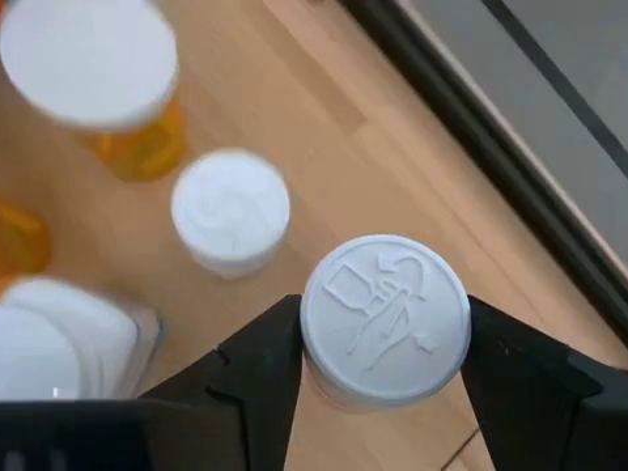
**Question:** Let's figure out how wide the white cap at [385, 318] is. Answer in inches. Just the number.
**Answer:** 1.5

